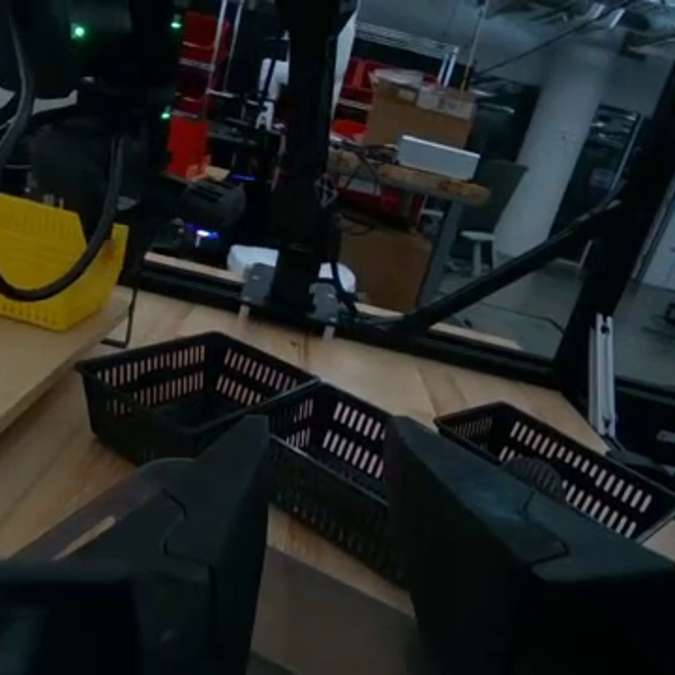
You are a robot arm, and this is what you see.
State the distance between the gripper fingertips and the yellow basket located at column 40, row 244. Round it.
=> Distance from the fingertips to the yellow basket located at column 40, row 244: 44 centimetres.
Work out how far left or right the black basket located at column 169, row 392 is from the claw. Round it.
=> Measured sideways from the fingers, the position of the black basket located at column 169, row 392 is 10 centimetres to the left.
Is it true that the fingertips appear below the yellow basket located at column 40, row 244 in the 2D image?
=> Yes.
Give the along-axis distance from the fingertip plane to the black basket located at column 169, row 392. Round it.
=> Along the tool axis, the black basket located at column 169, row 392 sits beyond the tool tip by 37 centimetres.
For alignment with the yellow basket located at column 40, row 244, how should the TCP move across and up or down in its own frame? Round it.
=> The sideways and vertical offset from the gripper's axis to the yellow basket located at column 40, row 244 is 20 centimetres to the left and 4 centimetres down.
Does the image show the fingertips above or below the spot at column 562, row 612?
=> The fingertips appear above the spot at column 562, row 612 in the image.
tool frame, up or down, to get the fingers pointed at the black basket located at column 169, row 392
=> To aim directly at the black basket located at column 169, row 392, the end effector must shift, in its own frame, down.
